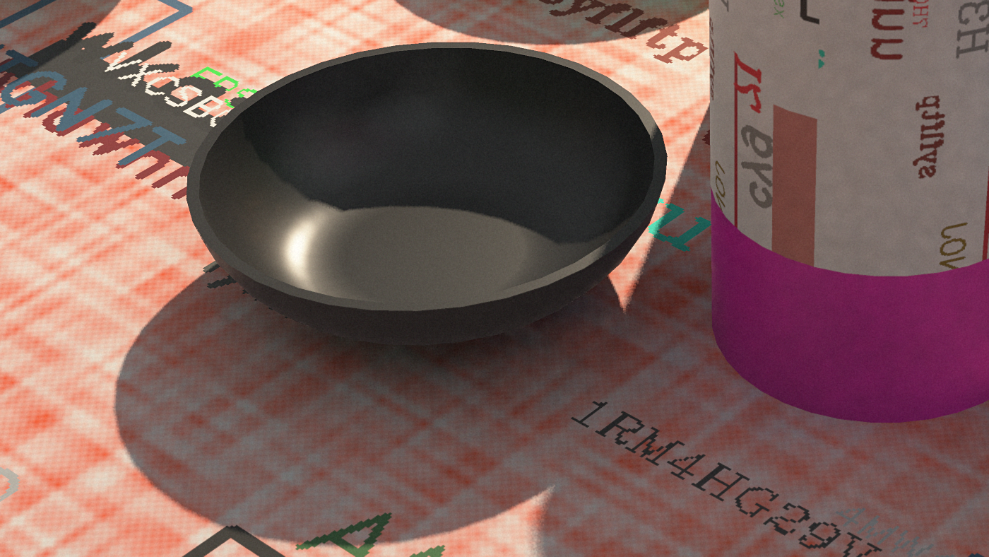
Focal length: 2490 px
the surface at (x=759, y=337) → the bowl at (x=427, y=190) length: 111 mm
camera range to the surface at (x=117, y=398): 569 mm
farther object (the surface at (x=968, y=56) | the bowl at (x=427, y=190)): the bowl at (x=427, y=190)
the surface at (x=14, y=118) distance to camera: 669 mm
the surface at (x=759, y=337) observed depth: 549 mm
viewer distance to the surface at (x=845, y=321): 532 mm
